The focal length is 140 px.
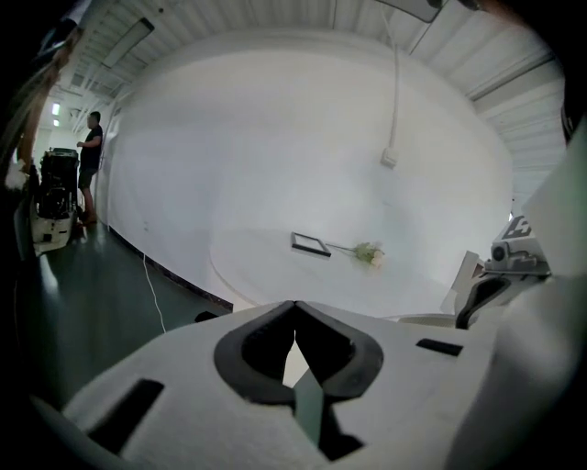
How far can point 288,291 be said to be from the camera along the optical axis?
0.825 ft

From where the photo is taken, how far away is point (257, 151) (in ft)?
2.439

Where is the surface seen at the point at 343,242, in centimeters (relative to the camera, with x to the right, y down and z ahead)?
(29.4, 5.3, 79.0)

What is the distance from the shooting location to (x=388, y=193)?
715 millimetres

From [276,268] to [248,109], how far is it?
996 millimetres

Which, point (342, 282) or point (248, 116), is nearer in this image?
point (342, 282)

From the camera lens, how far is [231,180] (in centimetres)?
78.6

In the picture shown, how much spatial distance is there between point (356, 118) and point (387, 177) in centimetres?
40.6

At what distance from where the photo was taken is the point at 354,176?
2.361 feet

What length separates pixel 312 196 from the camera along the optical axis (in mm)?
762

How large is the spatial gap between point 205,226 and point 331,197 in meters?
0.836

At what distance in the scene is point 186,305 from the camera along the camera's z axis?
842 millimetres

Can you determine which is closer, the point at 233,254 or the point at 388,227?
the point at 233,254

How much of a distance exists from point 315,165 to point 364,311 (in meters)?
0.730

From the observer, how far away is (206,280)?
941 millimetres

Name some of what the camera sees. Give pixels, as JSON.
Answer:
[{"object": "person", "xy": [93, 148]}]

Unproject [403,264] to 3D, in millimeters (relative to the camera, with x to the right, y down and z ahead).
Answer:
(735, 209, 778)

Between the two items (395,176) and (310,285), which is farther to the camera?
(395,176)
